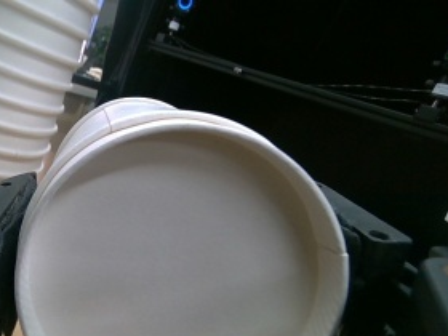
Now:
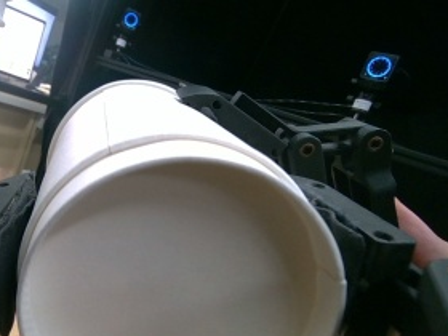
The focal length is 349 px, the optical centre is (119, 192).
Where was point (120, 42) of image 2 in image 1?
[173, 25]
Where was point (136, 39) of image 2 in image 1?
[190, 21]
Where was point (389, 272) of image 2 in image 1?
on the gripper
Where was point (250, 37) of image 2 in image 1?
[314, 17]
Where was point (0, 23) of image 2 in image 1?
[87, 38]
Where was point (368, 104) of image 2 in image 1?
out of view
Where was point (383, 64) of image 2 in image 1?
out of view
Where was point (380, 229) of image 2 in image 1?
on the gripper
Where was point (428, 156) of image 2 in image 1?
out of view
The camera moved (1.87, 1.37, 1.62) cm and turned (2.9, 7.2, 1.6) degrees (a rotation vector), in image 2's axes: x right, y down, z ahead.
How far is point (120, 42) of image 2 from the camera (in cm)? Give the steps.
In image 1: (173, 25)
Lens distortion: small
Corrected for the turn = (173, 25) rotated by (-2.9, -7.2, -1.6) degrees = (124, 47)
Parallax in y = 47 - 42 = 5 px, too small to triangulate
Depth by eye: about 150.8 cm
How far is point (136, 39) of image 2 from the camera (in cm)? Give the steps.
In image 1: (190, 21)
Lens distortion: small
Corrected for the turn = (190, 21) rotated by (-2.9, -7.2, -1.6) degrees = (140, 44)
Parallax in y = 44 - 39 = 5 px, too small to triangulate
Depth by eye: about 148.7 cm
